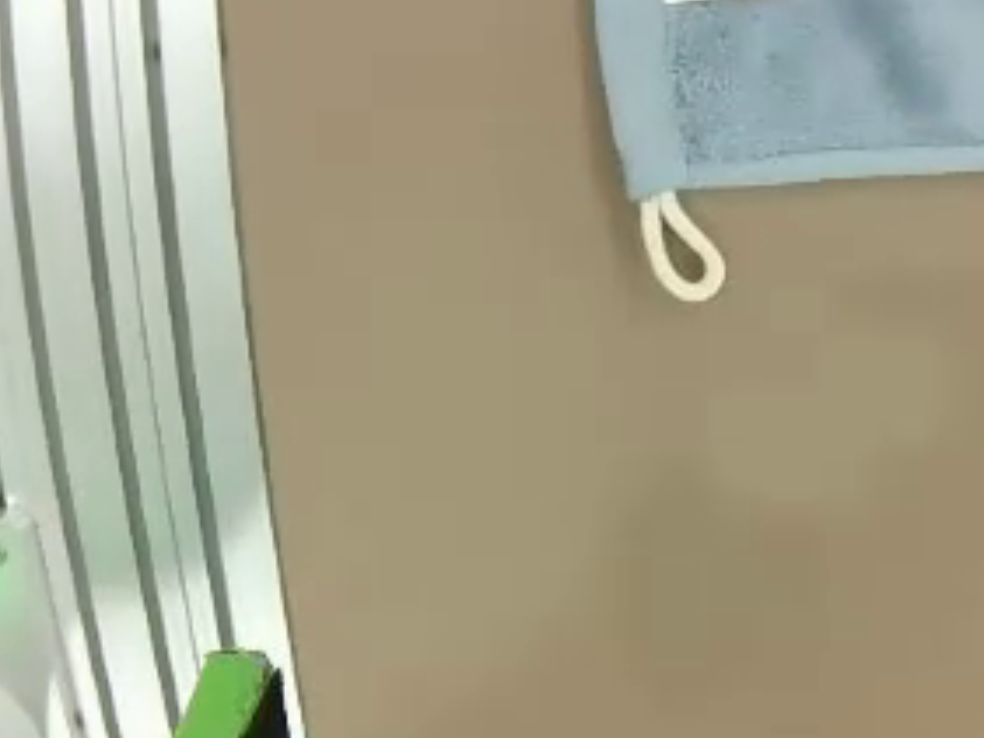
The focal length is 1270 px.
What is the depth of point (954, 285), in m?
0.366
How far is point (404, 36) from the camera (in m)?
0.333
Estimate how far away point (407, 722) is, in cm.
38.0
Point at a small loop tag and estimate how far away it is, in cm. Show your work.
Position in the image: (670, 225)
Edge pixels: (642, 205), (713, 296)
Size in pixels = √((713 - 642)² + (296 - 205)²) = 115 px
Real size ≈ 3.3 cm
Distance = focal length · real size / size in pixels = 1270 · 3.3 / 115 = 36.4 cm
